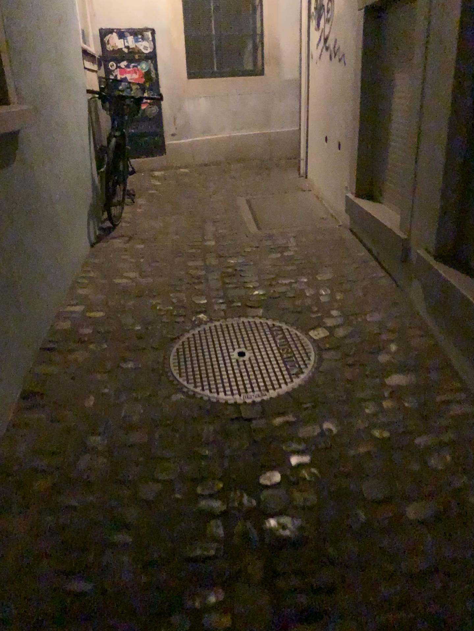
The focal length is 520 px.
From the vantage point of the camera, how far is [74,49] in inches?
131

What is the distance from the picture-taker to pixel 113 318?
2754 millimetres

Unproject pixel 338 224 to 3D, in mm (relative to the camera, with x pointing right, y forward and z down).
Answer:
(778, 3979, -642)

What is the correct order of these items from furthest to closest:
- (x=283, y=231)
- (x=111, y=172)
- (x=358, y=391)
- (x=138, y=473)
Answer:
1. (x=111, y=172)
2. (x=283, y=231)
3. (x=358, y=391)
4. (x=138, y=473)

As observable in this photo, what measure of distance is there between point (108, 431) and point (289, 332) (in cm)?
103

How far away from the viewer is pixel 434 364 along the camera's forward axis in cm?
223

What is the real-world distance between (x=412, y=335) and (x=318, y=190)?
253 cm

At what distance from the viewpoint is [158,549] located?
1.50m

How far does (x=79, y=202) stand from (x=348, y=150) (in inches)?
77.1

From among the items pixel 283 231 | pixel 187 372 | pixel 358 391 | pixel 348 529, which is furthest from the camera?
pixel 283 231

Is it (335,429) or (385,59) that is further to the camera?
(385,59)

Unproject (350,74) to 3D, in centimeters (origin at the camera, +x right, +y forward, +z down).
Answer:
(82, 372, -167)

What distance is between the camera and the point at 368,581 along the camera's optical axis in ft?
4.52

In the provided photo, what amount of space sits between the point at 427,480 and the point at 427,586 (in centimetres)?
38

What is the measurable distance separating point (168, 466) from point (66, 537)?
0.39m

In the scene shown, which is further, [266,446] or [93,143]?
[93,143]

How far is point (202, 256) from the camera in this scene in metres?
3.54

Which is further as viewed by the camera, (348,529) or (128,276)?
(128,276)

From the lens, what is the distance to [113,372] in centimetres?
233

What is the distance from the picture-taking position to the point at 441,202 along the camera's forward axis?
7.43ft

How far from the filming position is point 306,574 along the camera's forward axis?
1416mm

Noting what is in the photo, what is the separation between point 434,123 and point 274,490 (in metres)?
1.65

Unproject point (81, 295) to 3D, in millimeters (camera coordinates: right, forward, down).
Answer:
(-875, 2965, -73)
